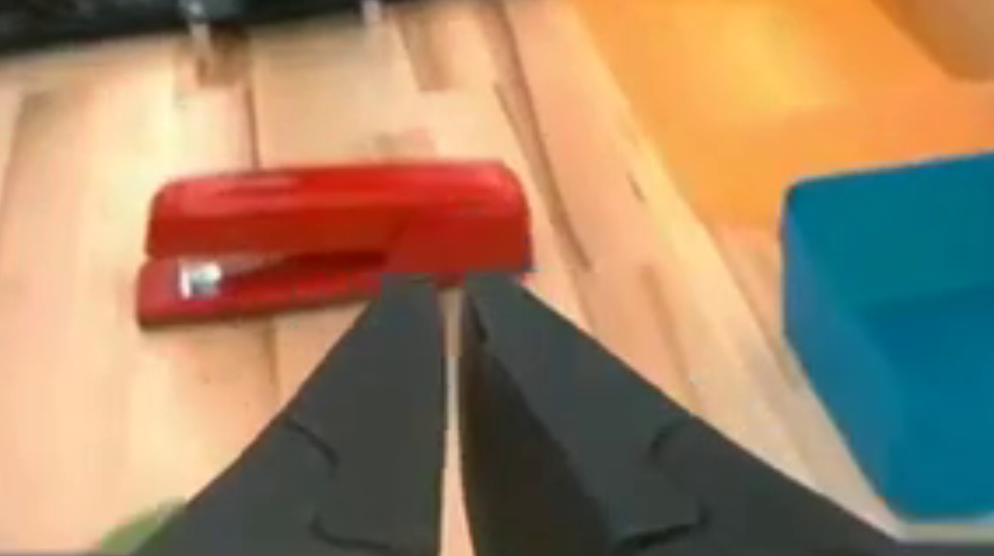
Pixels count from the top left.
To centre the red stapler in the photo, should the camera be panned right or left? left
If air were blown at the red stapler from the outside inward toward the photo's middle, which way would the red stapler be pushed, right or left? right
